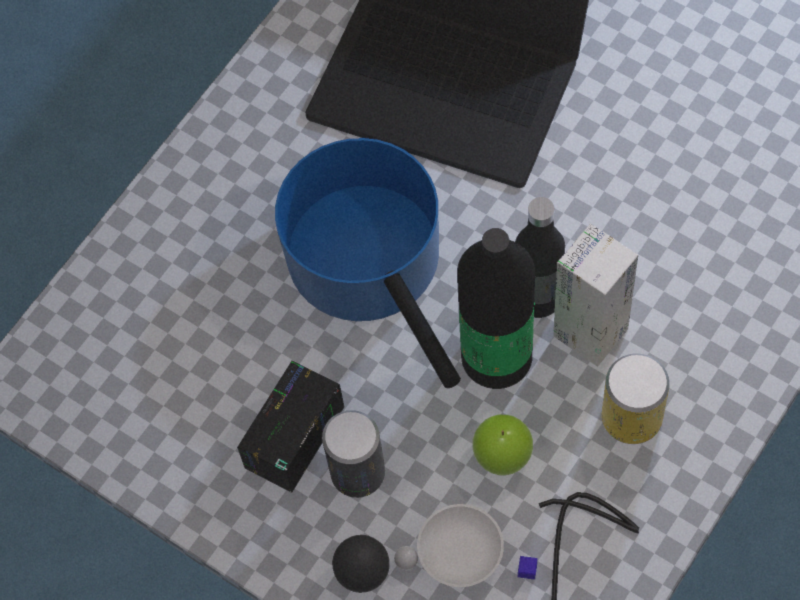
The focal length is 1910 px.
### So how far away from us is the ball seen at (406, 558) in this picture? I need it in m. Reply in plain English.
Close to 2.22 m.

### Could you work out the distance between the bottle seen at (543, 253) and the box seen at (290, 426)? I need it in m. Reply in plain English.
roughly 0.36 m

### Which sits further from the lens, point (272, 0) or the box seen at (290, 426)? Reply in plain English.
I think point (272, 0).

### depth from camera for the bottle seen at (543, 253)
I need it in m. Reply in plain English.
Roughly 2.23 m from the viewpoint.

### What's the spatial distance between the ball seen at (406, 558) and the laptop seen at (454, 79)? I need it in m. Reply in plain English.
About 0.66 m apart.

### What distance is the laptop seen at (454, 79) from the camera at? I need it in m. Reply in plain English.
That's 2.51 m.

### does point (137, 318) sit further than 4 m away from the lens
No.

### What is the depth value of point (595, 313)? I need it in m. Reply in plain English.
About 2.21 m from the camera.

